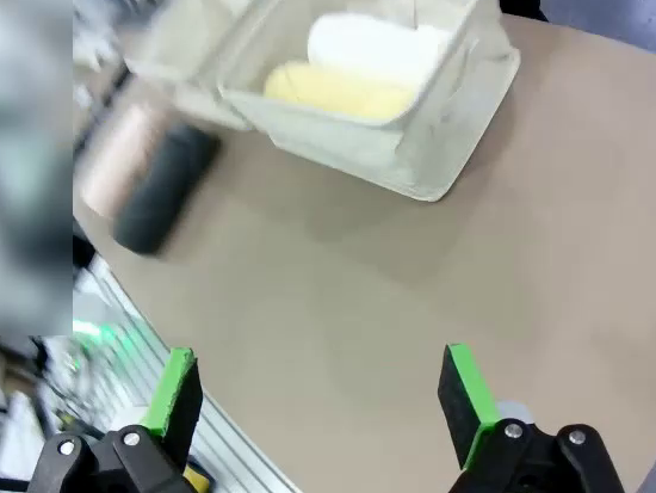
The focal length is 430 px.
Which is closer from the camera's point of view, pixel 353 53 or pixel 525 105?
pixel 525 105

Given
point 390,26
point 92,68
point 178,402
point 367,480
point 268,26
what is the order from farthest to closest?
1. point 92,68
2. point 268,26
3. point 390,26
4. point 367,480
5. point 178,402

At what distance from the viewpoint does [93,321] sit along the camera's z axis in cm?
86.6

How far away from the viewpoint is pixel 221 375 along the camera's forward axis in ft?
1.62

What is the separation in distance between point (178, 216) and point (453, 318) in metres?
0.45

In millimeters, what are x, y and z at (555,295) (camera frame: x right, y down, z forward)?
(196, 41, 336)

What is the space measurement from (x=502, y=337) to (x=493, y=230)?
0.10 m

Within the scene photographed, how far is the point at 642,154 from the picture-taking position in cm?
32.8

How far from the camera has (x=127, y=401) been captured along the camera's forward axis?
787mm

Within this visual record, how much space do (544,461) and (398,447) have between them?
30.2 centimetres

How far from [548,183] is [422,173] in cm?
12.3

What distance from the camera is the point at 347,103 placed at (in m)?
0.43

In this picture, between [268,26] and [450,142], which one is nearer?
[450,142]

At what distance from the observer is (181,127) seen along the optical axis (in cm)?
59.9

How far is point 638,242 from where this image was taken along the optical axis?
30.9cm

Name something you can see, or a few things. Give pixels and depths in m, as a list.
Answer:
- white towel (364,45): 0.451 m
- table (514,269): 0.363 m
- loaded basket (443,139): 0.408 m
- yellow towel (330,90): 0.448 m

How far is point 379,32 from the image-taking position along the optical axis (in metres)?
0.45

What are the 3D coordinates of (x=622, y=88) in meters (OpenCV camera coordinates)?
(0.307, -0.165, 0.356)
